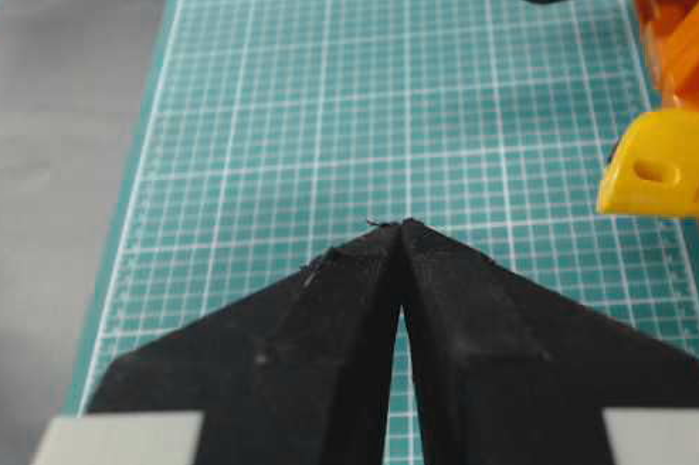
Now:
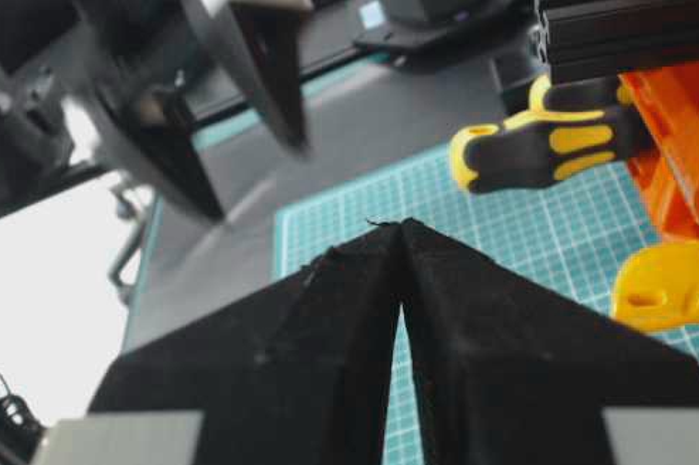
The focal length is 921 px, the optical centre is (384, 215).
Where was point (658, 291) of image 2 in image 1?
[672, 167]
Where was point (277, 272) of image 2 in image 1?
[165, 26]
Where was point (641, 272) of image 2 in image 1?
[655, 138]
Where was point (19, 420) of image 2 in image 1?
out of view
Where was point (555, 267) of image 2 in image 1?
[485, 102]
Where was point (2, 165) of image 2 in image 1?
out of view
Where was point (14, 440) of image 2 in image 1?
out of view
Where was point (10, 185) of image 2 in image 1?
out of view
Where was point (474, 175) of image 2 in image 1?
out of view
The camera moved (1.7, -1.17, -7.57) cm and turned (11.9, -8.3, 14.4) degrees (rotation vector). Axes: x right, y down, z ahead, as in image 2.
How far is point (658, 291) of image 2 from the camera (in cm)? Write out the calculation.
Same point in image 1: (672, 167)
Lens distortion: small
With the camera's turn undone = (672, 167) rotated by (-11.9, 8.3, -14.4) degrees = (828, 268)
Shift in x = 828 - 658 = 170 px
Pixels from centre = 828 - 384 = 444 px
Depth = (focal length × move right - pixels from centre × move ahead) / shift = (921 × 1.7 - 444 × (-7.57)) / 170 = (1565.7 - (-3361.08)) / 170 = 4926.78 / 170 = 29.0 cm
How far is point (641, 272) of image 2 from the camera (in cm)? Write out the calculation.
Same point in image 1: (655, 138)
Lens distortion: small
With the camera's turn undone = (655, 138) rotated by (-11.9, 8.3, -14.4) degrees = (800, 243)
Shift in x = 800 - 641 = 159 px
Pixels from centre = 800 - 384 = 416 px
Depth = (focal length × move right - pixels from centre × move ahead) / shift = (921 × 1.7 - 416 × (-7.57)) / 159 = (1565.7 - (-3149.12)) / 159 = 4714.82 / 159 = 29.7 cm
